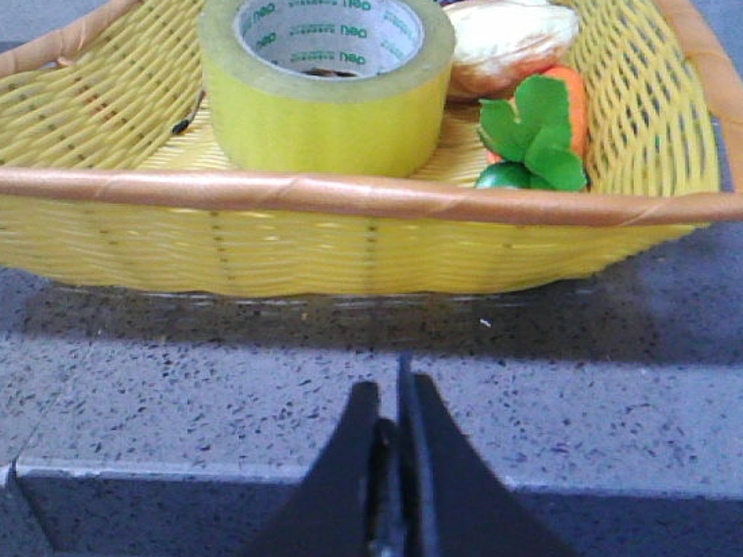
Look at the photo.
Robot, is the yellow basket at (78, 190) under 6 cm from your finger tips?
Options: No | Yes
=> No
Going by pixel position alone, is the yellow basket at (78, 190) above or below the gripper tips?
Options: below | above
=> above
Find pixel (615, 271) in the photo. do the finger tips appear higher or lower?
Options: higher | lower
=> lower
